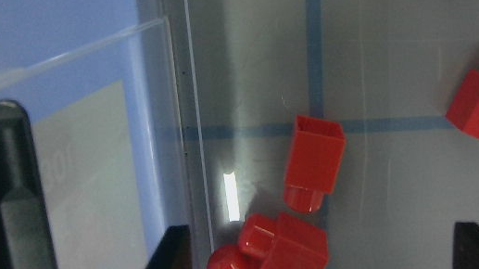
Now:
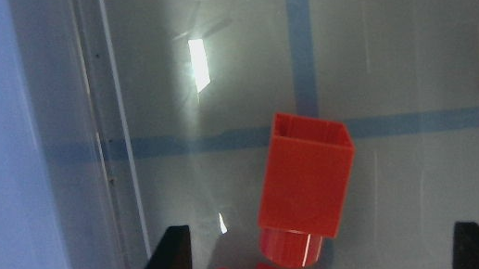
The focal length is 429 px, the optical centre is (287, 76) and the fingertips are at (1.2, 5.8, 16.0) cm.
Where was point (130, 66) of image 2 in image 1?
[204, 81]
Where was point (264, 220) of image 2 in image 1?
[287, 181]
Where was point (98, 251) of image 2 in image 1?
[176, 199]
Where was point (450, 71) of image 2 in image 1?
[410, 93]
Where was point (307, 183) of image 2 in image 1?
[315, 159]
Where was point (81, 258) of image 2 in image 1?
[170, 202]
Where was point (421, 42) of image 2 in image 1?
[392, 73]
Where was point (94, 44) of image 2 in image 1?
[181, 65]
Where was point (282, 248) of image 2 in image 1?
[297, 198]
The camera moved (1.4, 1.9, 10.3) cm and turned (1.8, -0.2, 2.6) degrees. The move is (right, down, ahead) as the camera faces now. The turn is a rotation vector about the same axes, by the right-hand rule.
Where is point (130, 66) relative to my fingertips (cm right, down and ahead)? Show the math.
Match in image 1: (204, 81)
Lens distortion: small
Corrected for the turn = (204, 81) rotated by (-1.8, 0.2, -2.6) degrees = (206, 98)
Disparity in x = 206 - 130 = 76 px
Pixels from centre = 206 - 287 = -81 px
Depth = (focal length * move right - pixels from centre * move ahead) / disparity = (429 * 1.4 - (-81) * 10.3) / 76 = (600.6 - (-834.3)) / 76 = 1434.9 / 76 = 18.9 cm
Right of the camera = (x - centre x) * depth / focal length = (130 - 287) * 18.9 / 429 = -6.9 cm
Down from the camera = (y - centre y) * depth / focal length = (66 - 76) * 18.9 / 429 = -0.4 cm
From the fingertips = (right, down, depth) - fingertips = (-6.9, -0.4, 18.9) - (1.2, 5.8, 16.0) = (-8.1, -6.2, 2.9) cm
Would the fingertips close on that exact spot? no
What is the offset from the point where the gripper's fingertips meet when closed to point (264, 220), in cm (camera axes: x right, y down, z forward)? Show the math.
Match in image 1: (287, 181)
Lens distortion: small
Corrected for the turn = (287, 181) rotated by (-1.8, 0.2, -2.6) degrees = (294, 195)
Disparity in x = 294 - 264 = 30 px
Pixels from centre = 294 - 287 = 7 px
Depth = (focal length * move right - pixels from centre * move ahead) / disparity = (429 * 1.4 - 7 * 10.3) / 30 = (600.6 - 72.1) / 30 = 528.5 / 30 = 17.6 cm
Right of the camera = (x - centre x) * depth / focal length = (264 - 287) * 17.6 / 429 = -0.9 cm
Down from the camera = (y - centre y) * depth / focal length = (220 - 76) * 17.6 / 429 = 5.9 cm
From the fingertips = (right, down, depth) - fingertips = (-0.9, 5.9, 17.6) - (1.2, 5.8, 16.0) = (-2.1, 0.1, 1.6) cm
Would the fingertips close on that exact spot? no
